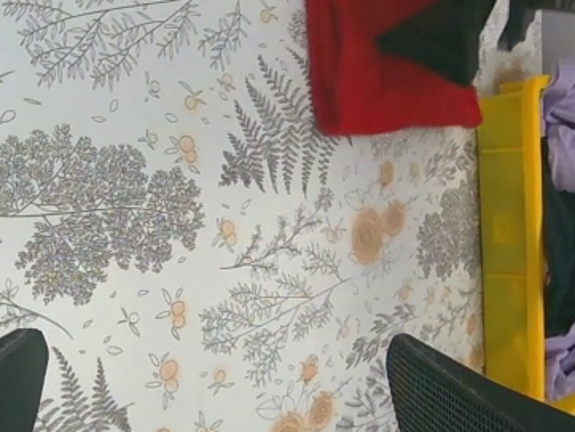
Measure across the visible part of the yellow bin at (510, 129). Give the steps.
Real size ≈ 5.8 cm
Edge pixels: (482, 237), (542, 238)
Size in the image = √((542 − 482)² + (238 − 237)²) = 60 px
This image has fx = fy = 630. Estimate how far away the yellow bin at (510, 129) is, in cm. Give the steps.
Distance = focal length × real size ÷ size in the image = 630 × 5.8 ÷ 60 = 60.9 cm
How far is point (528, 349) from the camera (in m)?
0.613
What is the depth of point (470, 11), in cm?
38.8
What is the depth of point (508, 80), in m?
0.651
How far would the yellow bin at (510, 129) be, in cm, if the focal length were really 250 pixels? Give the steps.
Distance = focal length × real size ÷ size in the image = 250 × 5.8 ÷ 60 = 24.2 cm
